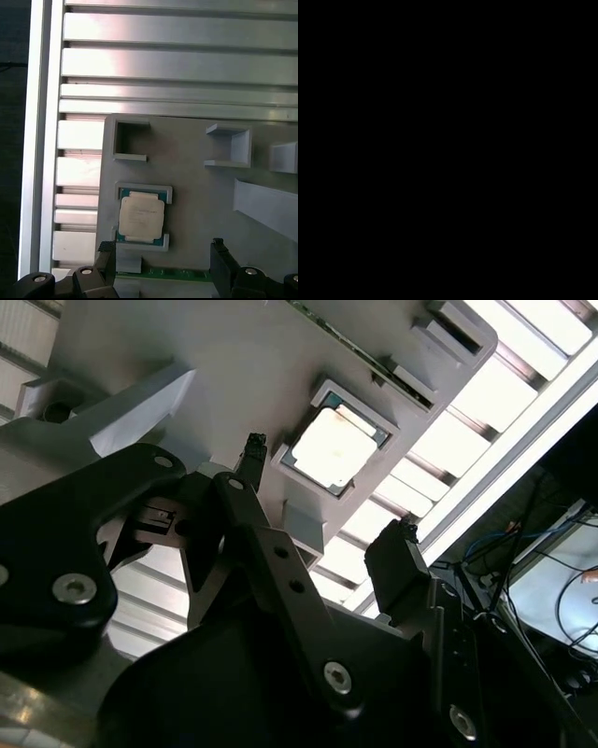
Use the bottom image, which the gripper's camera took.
Under 10 centimetres from the camera, the cpu near <335, 448>? Reply YES or NO. NO
what is distance of the surface at <545, 533> to the camera
I need it in centimetres. A rough figure will do. 100
How far from the camera would you say the surface at <333, 624> is (centimetres)? A rough figure will do. 8
Estimate depth: the surface at <503, 612>. I need it in centimetres. A rough figure will do. 114
how far between the surface at <333, 624> and the cpu near <335, 448>
I need it in centimetres. A rough figure will do. 17
Quick one: depth of the surface at <436, 613> (centimetres)? A rough figure will do. 10
